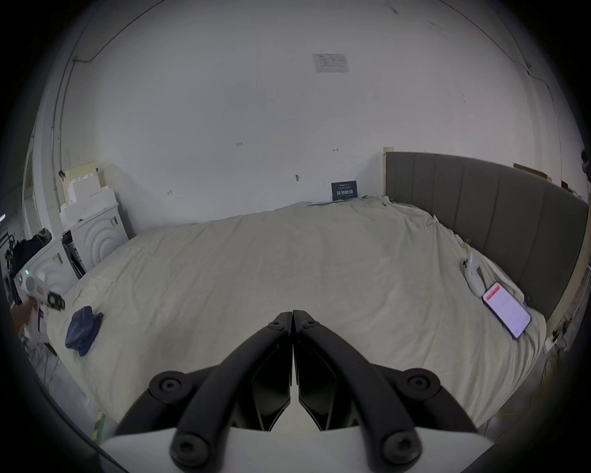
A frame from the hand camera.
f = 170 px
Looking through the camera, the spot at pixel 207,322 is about 34.7 cm away.
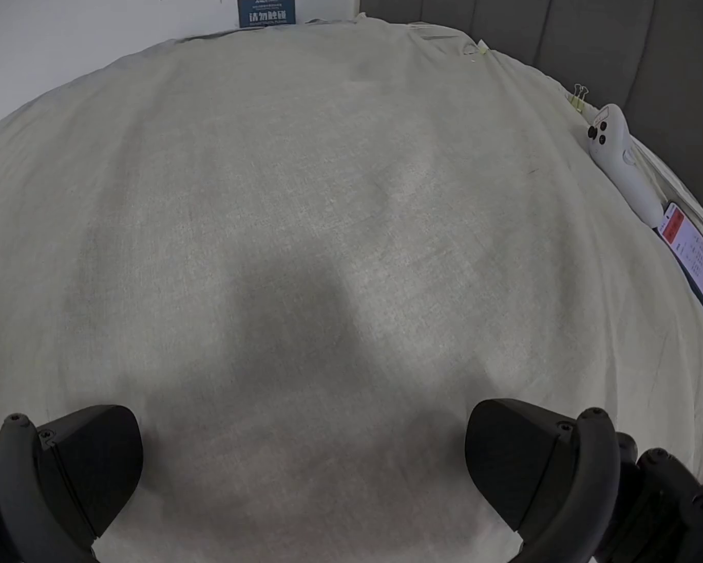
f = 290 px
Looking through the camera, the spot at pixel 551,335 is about 10.5 cm away.
